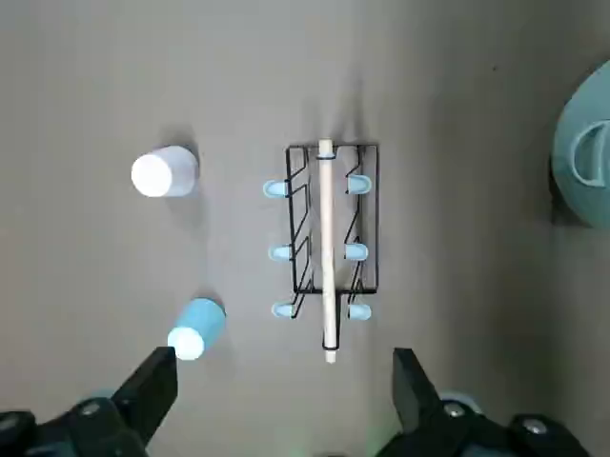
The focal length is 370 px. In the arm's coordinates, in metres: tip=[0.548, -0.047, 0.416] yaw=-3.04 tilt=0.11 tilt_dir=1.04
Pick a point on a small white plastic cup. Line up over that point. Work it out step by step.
Small white plastic cup: pixel (166, 171)
Going straight down, the gripper lands at: (324, 207)
Error right in the image ≈ -0.206 m
Error up in the image ≈ 0.059 m
Image right, in the arm's axes = (cos(yaw), sin(yaw)) = (cos(-3.04), sin(-3.04)) = (-0.995, -0.101)
Image up, in the arm's axes = (-sin(yaw), cos(yaw)) = (0.101, -0.995)
Move = error right · image right + error up · image up = -0.206 · (-0.995, -0.101) + 0.059 · (0.101, -0.995) = (0.211, -0.038) m
Goal = tip + move = (0.548, -0.047) + (0.211, -0.038) = (0.759, -0.085) m
Length of the move = √(0.211² + (-0.038)²) = 0.214 m
Lined up already (within 0.02 m)? 0.214 ≥ 0.02, so no
